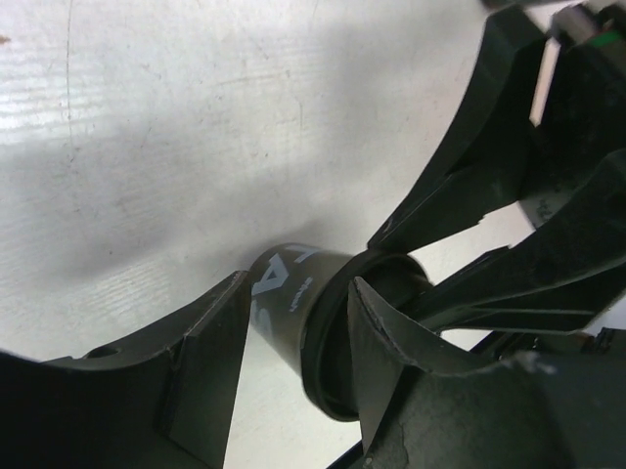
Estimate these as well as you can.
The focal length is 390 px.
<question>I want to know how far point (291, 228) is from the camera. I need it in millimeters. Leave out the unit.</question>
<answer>263</answer>
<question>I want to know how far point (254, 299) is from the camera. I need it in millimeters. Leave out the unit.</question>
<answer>216</answer>
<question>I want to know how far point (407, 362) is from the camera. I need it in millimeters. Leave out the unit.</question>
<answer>67</answer>
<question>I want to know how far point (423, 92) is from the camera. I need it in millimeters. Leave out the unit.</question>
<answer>314</answer>
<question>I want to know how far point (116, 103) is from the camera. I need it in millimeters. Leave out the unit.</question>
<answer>189</answer>
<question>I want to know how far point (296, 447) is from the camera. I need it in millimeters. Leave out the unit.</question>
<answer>303</answer>
